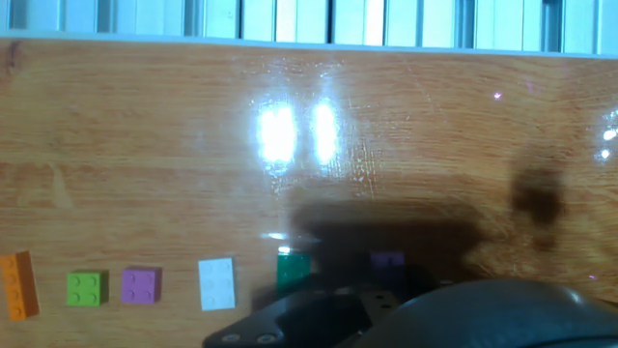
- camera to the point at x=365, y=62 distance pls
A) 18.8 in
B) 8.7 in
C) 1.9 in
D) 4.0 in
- B) 8.7 in
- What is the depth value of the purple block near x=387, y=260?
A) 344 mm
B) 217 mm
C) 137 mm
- B) 217 mm
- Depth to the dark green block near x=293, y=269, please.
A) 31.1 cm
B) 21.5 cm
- B) 21.5 cm
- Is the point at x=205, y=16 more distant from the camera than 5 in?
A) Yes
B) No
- A) Yes
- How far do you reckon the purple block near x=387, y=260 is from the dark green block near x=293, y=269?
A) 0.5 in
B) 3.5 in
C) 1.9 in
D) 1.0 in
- C) 1.9 in
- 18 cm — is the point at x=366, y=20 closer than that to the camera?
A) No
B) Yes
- A) No
